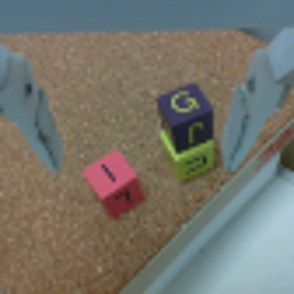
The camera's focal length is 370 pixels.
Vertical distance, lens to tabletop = 0.279m
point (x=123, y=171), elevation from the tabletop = 0.036m
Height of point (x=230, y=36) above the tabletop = 0.000m
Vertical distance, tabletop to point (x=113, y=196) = 0.030m
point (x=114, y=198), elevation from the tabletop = 0.027m
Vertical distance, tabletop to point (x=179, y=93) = 0.069m
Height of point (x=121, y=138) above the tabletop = 0.000m
